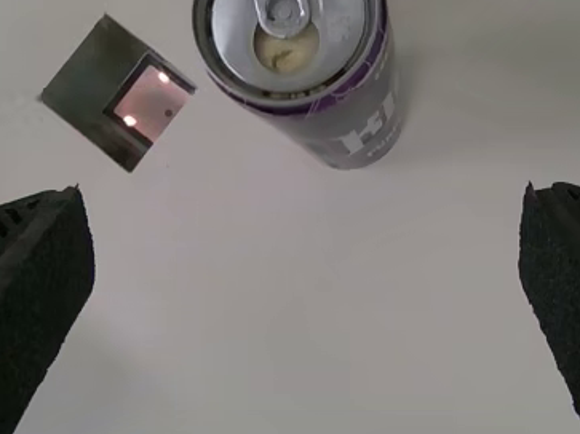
the surface at <373, 300> depth from viewpoint: 31 cm
depth to the surface at <119, 173>: 34 cm
the surface at <491, 23> camera distance: 31 cm
